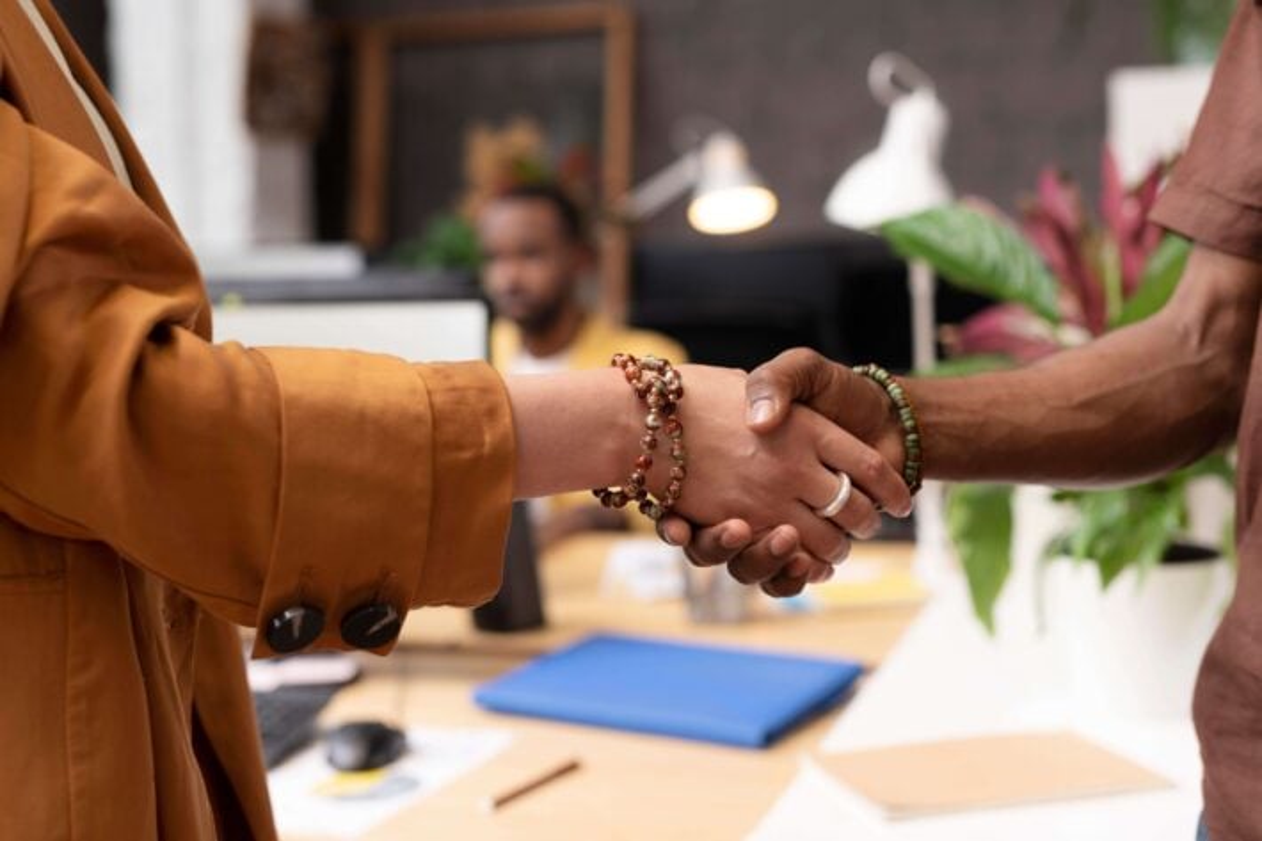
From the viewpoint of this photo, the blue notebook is 188 centimeters away.
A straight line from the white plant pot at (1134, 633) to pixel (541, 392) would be 68 centimeters long.
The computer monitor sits 211 centimeters from the camera.
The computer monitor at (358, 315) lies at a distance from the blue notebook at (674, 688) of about 52 centimeters.
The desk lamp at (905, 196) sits 234 centimeters from the camera.
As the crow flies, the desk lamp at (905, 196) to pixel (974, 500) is 59 centimeters.
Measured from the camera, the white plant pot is 183 centimeters away.
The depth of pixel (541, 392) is 143 centimeters.
